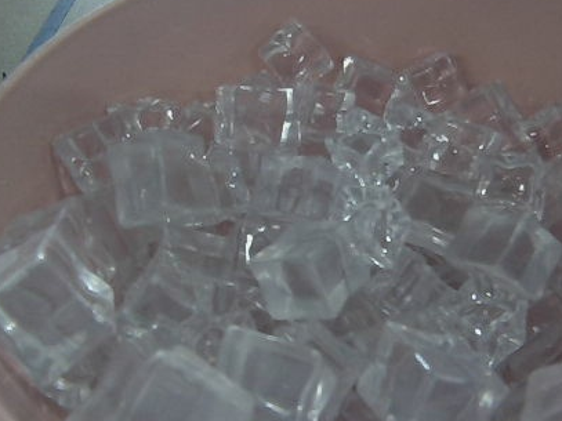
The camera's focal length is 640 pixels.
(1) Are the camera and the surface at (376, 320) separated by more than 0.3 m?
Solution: nope
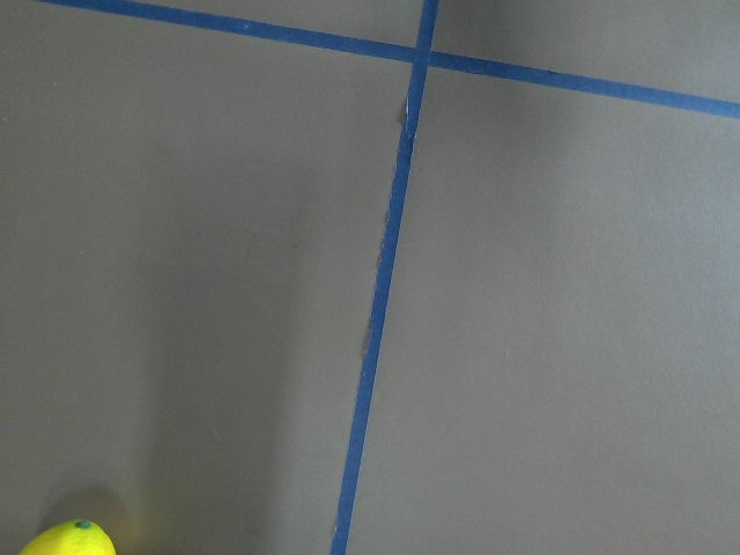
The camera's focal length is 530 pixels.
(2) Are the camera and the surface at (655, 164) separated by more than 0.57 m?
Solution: nope
